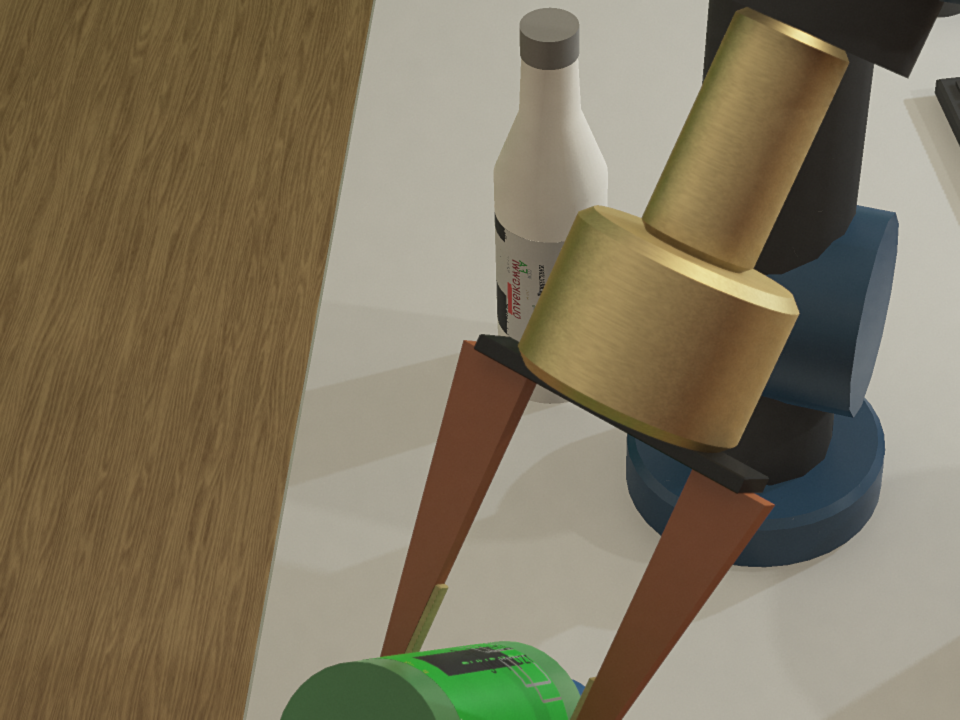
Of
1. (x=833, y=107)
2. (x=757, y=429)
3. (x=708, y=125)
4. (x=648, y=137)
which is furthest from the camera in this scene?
(x=648, y=137)

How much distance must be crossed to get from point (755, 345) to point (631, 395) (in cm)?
4.4

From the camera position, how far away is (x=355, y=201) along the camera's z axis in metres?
1.552

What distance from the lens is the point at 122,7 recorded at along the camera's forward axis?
3382 mm

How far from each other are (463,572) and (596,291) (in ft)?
1.705

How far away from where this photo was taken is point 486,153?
5.196 ft

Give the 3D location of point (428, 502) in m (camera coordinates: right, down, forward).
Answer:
(-0.018, 0.049, 0.886)

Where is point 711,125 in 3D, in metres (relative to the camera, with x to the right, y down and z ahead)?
(0.075, -0.075, 0.826)

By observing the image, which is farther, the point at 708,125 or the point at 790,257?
the point at 790,257

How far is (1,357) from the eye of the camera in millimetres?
2874

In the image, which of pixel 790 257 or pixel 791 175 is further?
pixel 790 257

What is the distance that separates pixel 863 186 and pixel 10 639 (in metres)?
1.286

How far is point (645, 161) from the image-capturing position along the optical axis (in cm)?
157.4

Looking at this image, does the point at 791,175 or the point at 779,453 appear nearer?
the point at 791,175

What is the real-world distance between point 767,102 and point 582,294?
0.085 metres

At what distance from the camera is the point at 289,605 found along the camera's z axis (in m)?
1.308

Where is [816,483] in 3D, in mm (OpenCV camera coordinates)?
(172, 63, 1314)

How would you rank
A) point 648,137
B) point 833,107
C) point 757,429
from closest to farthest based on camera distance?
1. point 833,107
2. point 757,429
3. point 648,137

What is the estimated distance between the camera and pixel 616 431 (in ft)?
4.584

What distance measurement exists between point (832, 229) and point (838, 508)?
160 mm

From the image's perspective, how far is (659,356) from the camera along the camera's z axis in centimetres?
81.5

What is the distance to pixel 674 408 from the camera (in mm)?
819

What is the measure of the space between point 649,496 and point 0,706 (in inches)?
52.04
